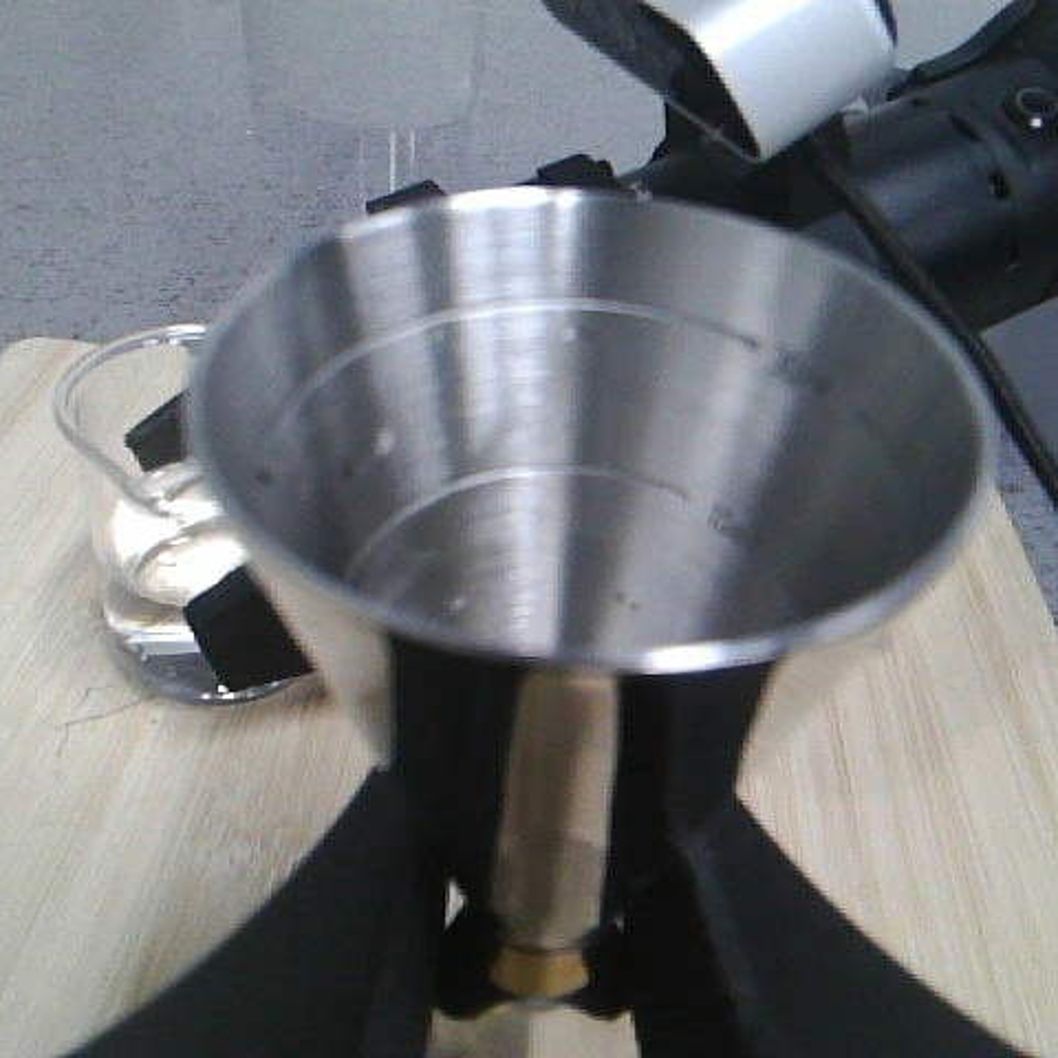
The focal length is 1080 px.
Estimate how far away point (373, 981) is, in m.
0.07
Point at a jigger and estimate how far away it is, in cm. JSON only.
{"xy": [558, 461], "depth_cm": 11.2}
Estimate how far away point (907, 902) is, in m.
0.20
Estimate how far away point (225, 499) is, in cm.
7.4
